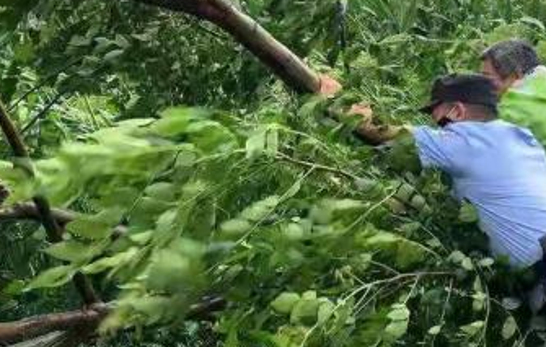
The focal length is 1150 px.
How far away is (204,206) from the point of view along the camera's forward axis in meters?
1.82

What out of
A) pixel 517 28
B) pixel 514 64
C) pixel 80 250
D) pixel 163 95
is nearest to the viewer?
pixel 80 250

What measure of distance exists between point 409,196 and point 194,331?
324cm

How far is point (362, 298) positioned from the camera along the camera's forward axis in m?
2.47

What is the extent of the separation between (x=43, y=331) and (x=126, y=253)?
1.23 metres

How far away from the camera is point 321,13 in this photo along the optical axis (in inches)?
128

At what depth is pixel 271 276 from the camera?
2366 millimetres

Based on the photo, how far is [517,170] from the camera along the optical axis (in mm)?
3390

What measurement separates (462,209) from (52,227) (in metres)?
1.06

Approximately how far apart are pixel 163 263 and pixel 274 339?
1.84 ft

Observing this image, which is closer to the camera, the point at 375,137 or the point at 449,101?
the point at 375,137

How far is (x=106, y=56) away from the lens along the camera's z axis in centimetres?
313

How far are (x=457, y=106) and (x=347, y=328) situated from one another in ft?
4.53

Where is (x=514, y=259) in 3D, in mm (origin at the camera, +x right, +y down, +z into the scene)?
(667, 238, 3226)

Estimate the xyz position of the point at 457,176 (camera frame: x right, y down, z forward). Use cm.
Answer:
(51, 1, 323)

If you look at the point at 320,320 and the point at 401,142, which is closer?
the point at 320,320

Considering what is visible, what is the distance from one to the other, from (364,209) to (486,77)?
148 centimetres

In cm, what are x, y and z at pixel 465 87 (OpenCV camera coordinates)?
(59, -27, 357)

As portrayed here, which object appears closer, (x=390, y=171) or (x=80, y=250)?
(x=80, y=250)

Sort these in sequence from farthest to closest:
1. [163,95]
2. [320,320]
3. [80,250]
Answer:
[163,95]
[320,320]
[80,250]

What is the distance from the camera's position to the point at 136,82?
3570 mm

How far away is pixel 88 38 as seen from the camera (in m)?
3.14

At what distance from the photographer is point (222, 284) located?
239 centimetres
